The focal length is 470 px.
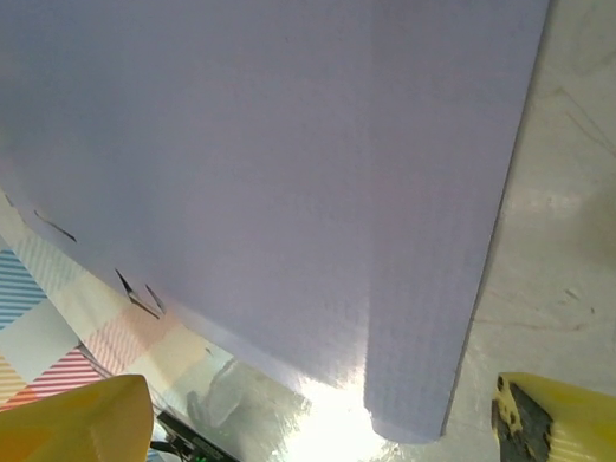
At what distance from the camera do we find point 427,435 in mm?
184

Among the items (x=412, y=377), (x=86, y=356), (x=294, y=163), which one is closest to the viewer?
(x=294, y=163)

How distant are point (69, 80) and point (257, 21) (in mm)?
123

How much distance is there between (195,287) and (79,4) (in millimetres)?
141

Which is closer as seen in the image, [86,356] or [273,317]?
[273,317]

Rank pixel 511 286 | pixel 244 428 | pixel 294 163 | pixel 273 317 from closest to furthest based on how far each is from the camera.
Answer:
1. pixel 511 286
2. pixel 294 163
3. pixel 273 317
4. pixel 244 428

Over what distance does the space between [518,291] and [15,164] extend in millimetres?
337

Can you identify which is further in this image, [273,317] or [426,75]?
[273,317]

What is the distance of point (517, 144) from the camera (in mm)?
92

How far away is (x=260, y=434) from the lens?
0.332 m

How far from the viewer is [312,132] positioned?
12.6 centimetres

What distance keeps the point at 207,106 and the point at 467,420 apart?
13.7 cm

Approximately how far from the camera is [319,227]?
0.149 meters

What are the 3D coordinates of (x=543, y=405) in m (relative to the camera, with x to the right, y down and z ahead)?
(0.038, 0.028, 0.075)

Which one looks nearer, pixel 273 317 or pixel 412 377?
pixel 412 377

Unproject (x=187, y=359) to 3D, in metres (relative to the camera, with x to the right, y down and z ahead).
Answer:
(-0.087, 0.093, 0.338)

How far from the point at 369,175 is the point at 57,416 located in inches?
3.38

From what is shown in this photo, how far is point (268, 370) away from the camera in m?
0.250

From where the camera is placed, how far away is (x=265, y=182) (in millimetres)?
153

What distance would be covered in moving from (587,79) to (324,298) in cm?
11.5

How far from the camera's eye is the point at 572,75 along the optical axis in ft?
0.259

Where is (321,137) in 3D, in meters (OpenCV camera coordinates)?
(0.004, -0.025, 0.125)

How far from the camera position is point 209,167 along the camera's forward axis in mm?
169
